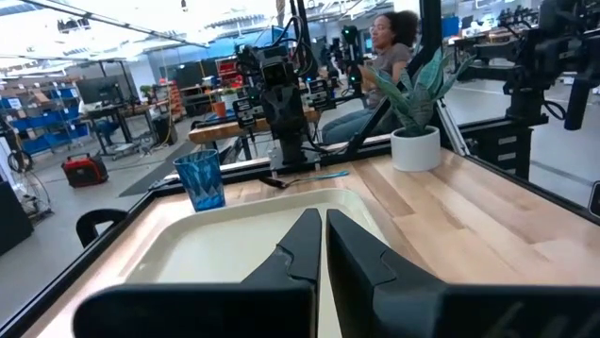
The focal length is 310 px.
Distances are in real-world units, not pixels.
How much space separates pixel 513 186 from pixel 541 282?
23.5cm

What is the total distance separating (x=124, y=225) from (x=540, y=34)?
964 mm

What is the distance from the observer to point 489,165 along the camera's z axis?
58.3 centimetres

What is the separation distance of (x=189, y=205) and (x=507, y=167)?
2.570ft

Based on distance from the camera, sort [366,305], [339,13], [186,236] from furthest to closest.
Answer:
[339,13] > [186,236] > [366,305]

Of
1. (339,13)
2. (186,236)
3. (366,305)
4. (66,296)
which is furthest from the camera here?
(339,13)

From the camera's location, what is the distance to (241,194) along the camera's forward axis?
0.689 meters

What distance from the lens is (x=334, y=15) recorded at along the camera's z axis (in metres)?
4.437

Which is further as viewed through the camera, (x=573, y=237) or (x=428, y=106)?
(x=428, y=106)

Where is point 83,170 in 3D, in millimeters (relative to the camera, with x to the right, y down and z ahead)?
(-2793, 19, 3923)

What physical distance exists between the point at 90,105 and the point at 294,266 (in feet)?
19.225

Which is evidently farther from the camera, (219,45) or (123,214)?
(219,45)

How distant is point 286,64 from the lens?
60.3cm

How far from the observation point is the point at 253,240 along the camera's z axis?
48.6cm

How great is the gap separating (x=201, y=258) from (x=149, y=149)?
5269mm

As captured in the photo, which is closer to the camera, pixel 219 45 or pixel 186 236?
pixel 186 236

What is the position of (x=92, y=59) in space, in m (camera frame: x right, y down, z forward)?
(-3.338, -1.756, 4.910)

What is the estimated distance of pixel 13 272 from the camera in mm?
2282

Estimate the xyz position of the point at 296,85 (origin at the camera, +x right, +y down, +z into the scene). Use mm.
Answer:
(-7, -168, 618)

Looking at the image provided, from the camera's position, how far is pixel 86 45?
4841 millimetres

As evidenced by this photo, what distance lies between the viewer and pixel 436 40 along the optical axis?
2.173 ft

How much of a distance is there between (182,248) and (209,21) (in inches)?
200.93

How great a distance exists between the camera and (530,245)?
36.0 centimetres
